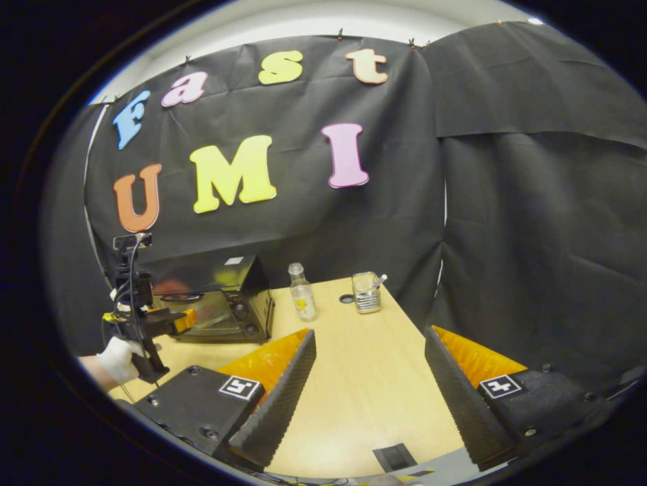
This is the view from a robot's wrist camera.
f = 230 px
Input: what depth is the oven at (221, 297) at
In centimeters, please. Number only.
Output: 49.1
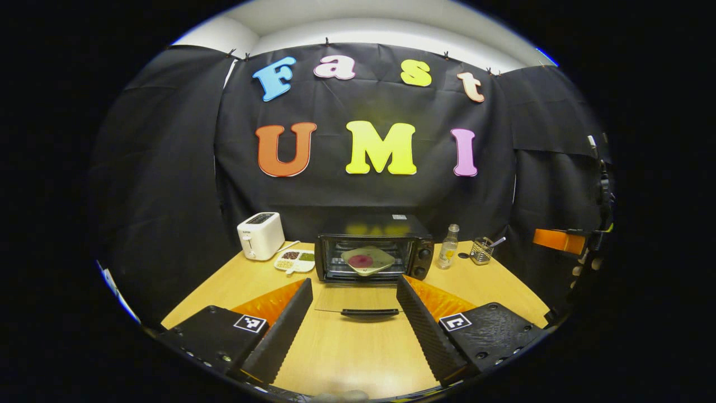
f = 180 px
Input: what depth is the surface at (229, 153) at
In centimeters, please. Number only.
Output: 68.8
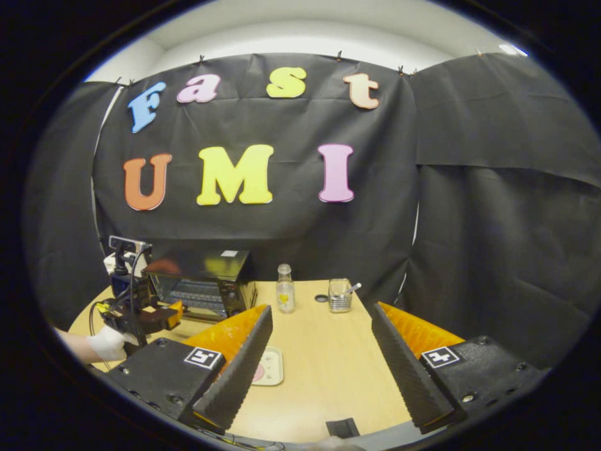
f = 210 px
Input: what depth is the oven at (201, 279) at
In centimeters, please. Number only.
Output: 49.9
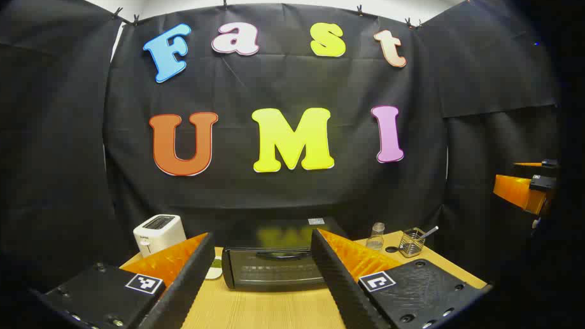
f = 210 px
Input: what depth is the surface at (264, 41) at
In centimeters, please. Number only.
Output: 76.4
